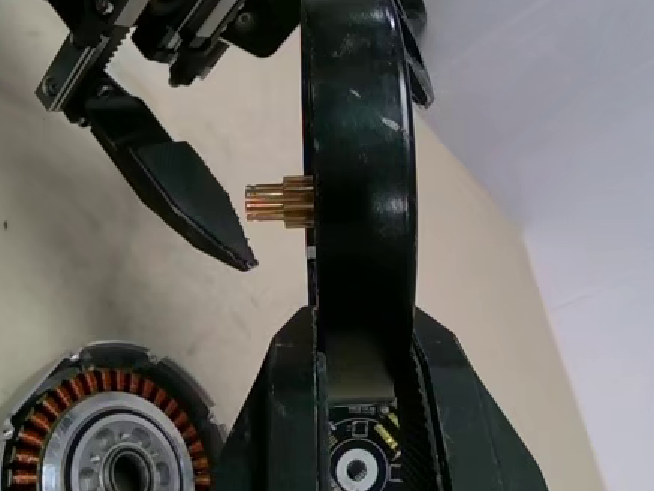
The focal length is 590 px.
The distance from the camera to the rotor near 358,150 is 8.1 cm.
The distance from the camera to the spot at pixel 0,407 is 18.8 cm.
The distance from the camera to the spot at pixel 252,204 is 10.3 cm.
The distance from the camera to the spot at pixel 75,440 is 17.9 cm.
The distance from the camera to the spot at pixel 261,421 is 7.3 cm.
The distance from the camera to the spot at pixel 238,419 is 7.5 cm.
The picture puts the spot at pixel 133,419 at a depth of 19.7 cm.
